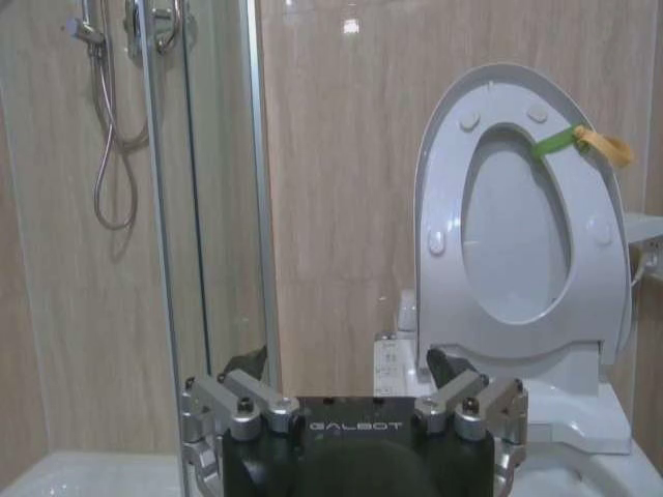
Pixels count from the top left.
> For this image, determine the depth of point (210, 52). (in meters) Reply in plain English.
From where the picture was taken, point (210, 52) is about 0.759 m away.
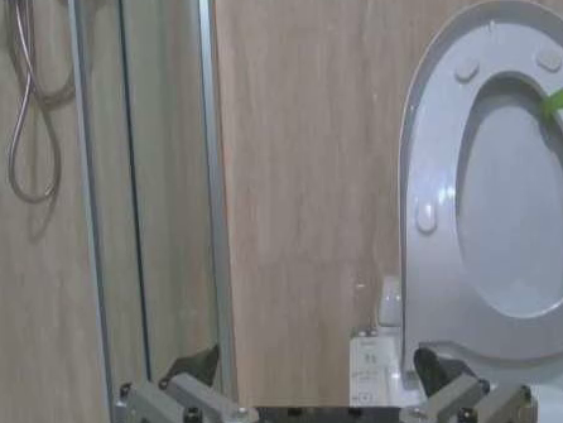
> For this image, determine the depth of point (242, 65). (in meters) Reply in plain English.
From where the picture was taken, point (242, 65) is about 1.034 m away.
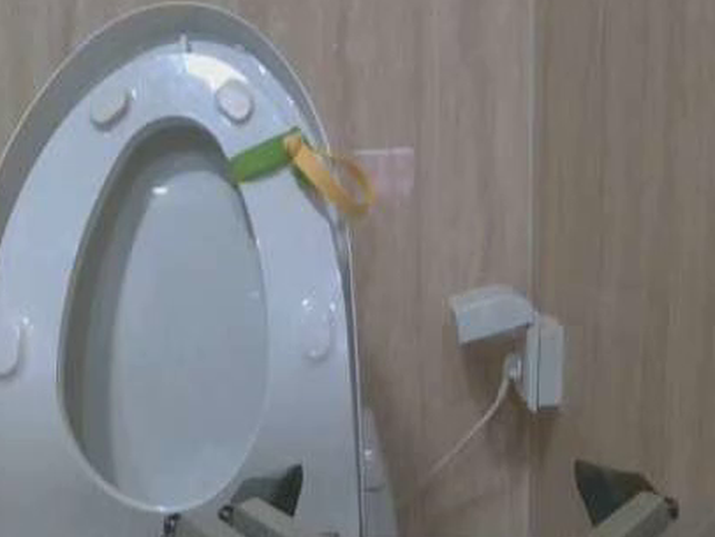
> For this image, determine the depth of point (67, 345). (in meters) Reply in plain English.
From where the picture was taken, point (67, 345) is about 0.614 m away.
